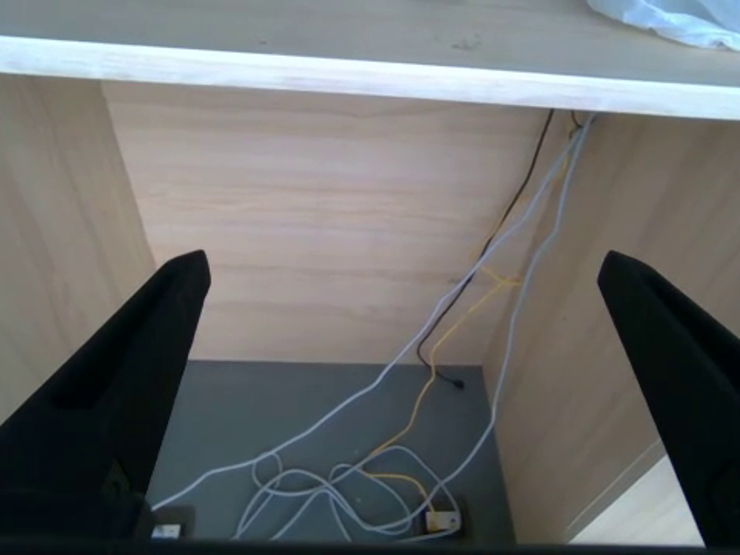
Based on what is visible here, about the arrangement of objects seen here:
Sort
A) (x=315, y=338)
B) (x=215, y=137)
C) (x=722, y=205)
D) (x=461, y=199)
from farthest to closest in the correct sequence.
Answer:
1. (x=315, y=338)
2. (x=461, y=199)
3. (x=215, y=137)
4. (x=722, y=205)

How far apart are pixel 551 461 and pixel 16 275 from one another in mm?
867

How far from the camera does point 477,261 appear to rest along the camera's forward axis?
3.489 ft

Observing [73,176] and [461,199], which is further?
[461,199]

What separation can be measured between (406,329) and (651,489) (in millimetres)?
629

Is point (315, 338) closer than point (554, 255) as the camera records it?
No

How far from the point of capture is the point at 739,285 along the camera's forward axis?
520 mm

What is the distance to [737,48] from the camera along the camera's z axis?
0.296 m

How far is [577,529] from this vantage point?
82.1 cm

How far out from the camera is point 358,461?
3.743 feet

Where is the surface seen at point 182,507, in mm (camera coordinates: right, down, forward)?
(-387, 479, 1062)

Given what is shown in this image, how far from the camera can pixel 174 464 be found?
1115mm

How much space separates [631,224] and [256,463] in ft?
2.889

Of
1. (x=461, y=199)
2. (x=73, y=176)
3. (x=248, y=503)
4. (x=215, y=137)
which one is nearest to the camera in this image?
(x=73, y=176)

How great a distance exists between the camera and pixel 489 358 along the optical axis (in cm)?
125.0

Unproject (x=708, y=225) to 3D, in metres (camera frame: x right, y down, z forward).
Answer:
(0.376, -0.057, 0.573)

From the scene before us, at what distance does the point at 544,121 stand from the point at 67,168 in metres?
0.724

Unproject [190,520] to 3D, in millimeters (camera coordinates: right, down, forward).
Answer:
(-367, 498, 1049)

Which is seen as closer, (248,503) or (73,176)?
(73,176)

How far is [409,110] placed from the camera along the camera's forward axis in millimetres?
838

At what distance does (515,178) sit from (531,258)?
0.183 meters

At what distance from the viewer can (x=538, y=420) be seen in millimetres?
970

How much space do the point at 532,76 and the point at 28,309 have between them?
2.110 ft
